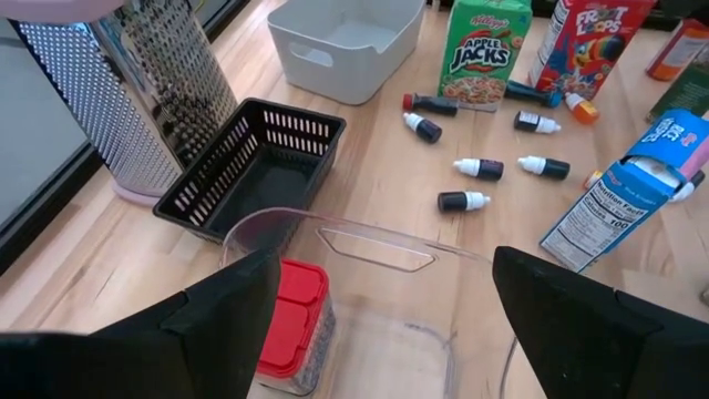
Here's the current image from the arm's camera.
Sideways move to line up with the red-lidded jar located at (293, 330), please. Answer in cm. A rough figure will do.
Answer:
5 cm to the left.
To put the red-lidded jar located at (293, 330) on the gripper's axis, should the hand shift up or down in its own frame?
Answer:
The gripper should go down.
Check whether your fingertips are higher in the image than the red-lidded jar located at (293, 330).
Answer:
Yes.
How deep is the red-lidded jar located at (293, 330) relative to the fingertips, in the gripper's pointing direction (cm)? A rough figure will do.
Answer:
Looks like 7 cm.
